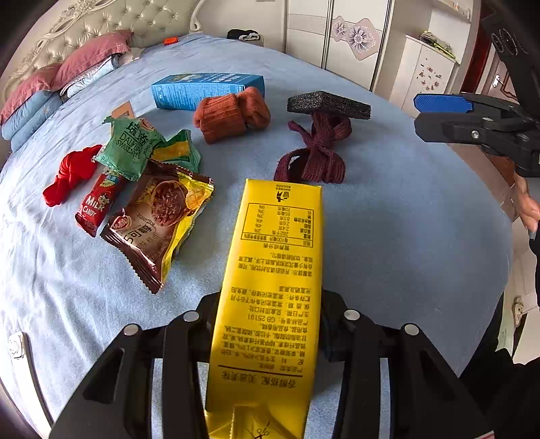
Tell me how far it is between the black foam block at (327, 104) and the yellow drink carton at (270, 287). Report lengths in inches.
6.4 inches
If I drew a straight line from the bed at (421, 220) to the red candy wrapper at (100, 202), how long would it be? Report lengths in inches.
10.9 inches
dist the surface at (301, 158) to the dark red cloth at (313, 152)? Report lengths in inches.
0.4 inches
Now find how far the surface at (150, 243) is from the blue box at (206, 89). Report lengths in inches.
7.8 inches
depth from camera for the red candy wrapper at (100, 202)
Report lengths in inches.
5.2 inches
Need the farther of the bed at (421, 220) and the blue box at (206, 89) from the camera.
the blue box
What's the camera's distance to the yellow drink carton at (270, 287)? Report lengths in inches.
2.9 inches
Report the point-to-point distance between the surface at (247, 352) and the surface at (333, 357). Report lengths in inches.
1.2 inches
